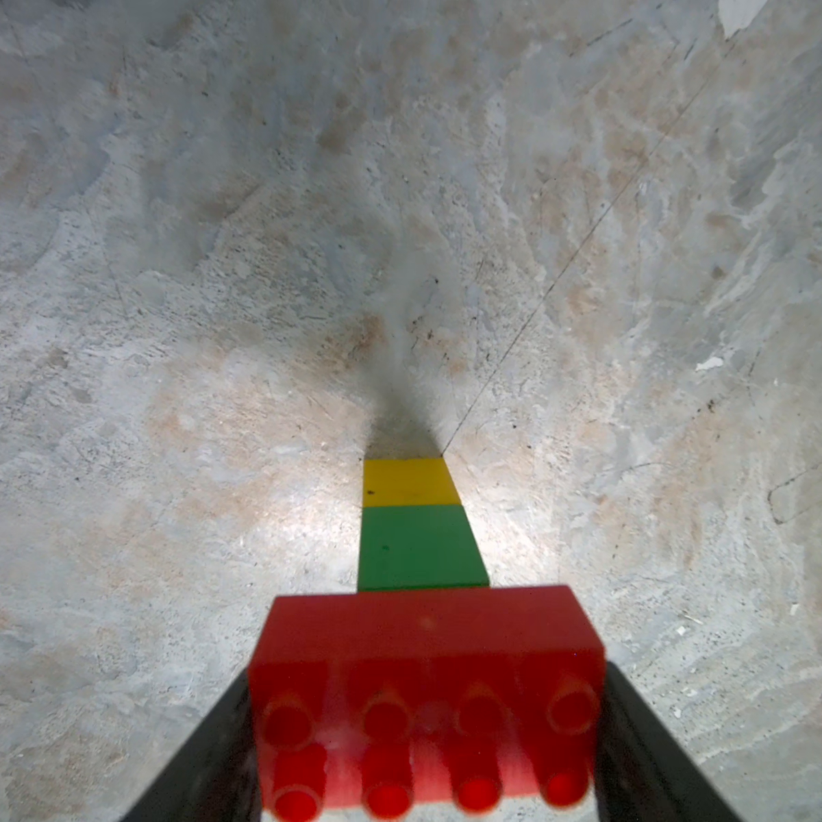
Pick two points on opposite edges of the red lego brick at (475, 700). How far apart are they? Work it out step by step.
Real size ≈ 6.1 cm
Edge pixels: (253, 711), (600, 694)
Size in pixels = sqrt((600 - 253)^2 + (711 - 694)^2) = 347 px
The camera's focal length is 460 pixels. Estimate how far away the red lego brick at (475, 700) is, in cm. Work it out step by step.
Depth = focal length * real size / size in pixels = 460 * 6.1 / 347 = 8.1 cm
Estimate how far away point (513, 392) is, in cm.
18.0
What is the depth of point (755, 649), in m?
0.231
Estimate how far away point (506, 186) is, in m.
0.159
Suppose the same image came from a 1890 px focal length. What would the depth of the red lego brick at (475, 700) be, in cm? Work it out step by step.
Depth = focal length * real size / size in pixels = 1890 * 6.1 / 347 = 33.2 cm
